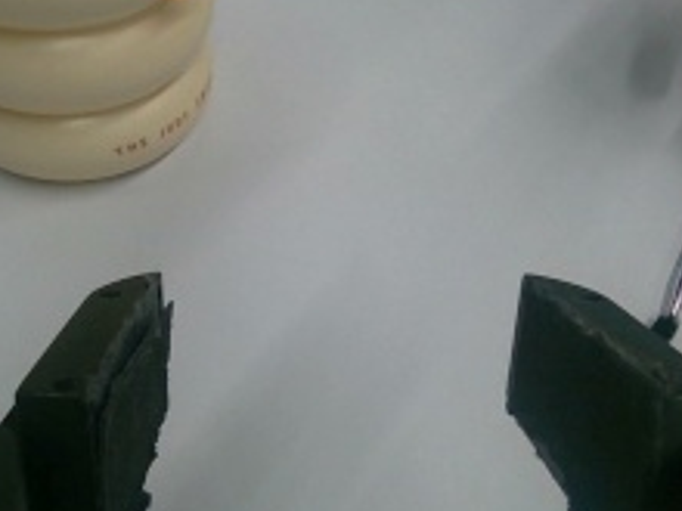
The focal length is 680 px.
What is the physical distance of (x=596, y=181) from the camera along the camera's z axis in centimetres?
29.5

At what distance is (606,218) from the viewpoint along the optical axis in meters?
0.28

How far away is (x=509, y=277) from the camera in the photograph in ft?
0.84

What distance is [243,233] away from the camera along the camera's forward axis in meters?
0.24

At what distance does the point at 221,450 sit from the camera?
19.7 centimetres

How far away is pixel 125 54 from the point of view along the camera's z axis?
199 millimetres

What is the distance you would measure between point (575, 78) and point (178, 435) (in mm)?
248

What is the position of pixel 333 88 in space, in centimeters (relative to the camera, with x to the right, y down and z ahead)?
(-0.4, -7.2, 29.5)

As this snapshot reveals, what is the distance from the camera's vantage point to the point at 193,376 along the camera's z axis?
0.21 m

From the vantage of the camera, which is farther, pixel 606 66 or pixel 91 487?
pixel 606 66

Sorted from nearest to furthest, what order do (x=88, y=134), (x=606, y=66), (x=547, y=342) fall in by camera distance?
1. (x=547, y=342)
2. (x=88, y=134)
3. (x=606, y=66)

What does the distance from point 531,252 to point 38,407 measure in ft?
0.73

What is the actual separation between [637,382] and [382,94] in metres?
0.24

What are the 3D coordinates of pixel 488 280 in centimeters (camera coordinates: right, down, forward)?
(5.3, 0.9, 25.3)

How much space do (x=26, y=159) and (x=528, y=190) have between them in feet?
0.63

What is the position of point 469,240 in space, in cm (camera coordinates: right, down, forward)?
(4.8, -0.6, 26.2)

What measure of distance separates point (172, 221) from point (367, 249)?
72 mm

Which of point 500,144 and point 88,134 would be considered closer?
point 88,134

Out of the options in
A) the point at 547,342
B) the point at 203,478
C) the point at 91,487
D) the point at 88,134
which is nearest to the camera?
the point at 91,487

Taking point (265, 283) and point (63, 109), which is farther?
point (265, 283)

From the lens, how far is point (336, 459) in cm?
20.3

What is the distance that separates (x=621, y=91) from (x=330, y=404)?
0.22m

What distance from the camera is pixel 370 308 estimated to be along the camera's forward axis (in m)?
0.23
